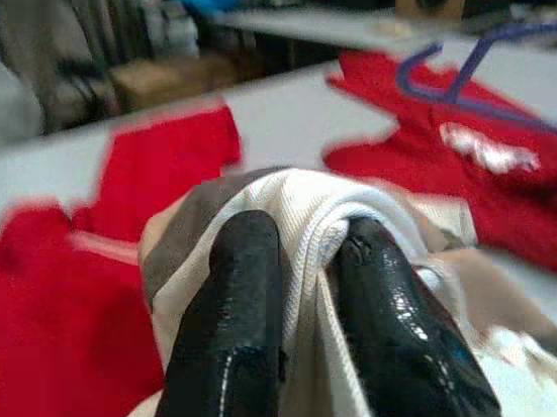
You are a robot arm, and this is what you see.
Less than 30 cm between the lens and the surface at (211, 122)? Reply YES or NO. NO
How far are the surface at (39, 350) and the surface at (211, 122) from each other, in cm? 34.1 cm
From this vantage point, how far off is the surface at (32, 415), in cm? 15.9 cm
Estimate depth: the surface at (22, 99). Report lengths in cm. 100.1 cm
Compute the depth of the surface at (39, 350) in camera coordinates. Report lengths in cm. 18.3 cm
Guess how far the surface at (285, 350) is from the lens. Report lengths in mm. 75 mm
